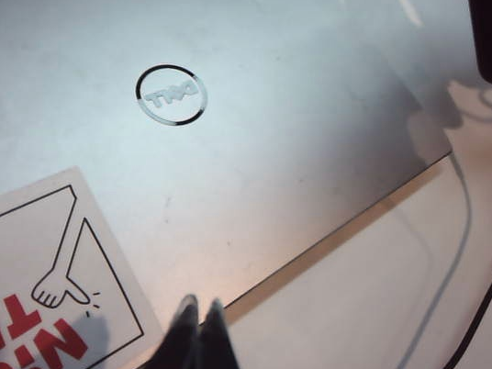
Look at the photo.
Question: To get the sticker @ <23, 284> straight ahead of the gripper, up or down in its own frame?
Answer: down

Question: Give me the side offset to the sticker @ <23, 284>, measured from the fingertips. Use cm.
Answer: left: 8.4 cm

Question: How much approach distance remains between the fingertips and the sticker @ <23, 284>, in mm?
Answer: 62 mm

